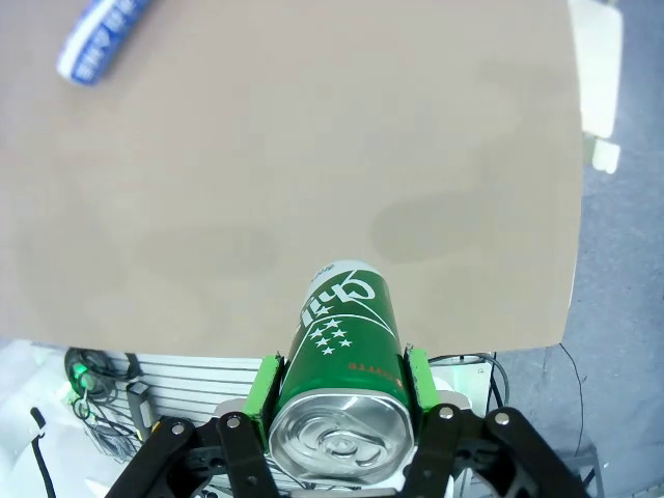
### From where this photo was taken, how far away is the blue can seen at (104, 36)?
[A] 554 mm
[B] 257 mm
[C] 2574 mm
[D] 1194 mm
B

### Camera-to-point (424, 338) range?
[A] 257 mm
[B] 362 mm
B

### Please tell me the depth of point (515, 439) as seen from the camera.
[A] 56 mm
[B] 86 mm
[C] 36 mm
B

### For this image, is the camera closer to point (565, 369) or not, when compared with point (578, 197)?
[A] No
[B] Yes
A

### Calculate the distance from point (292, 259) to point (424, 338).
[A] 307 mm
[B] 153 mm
B

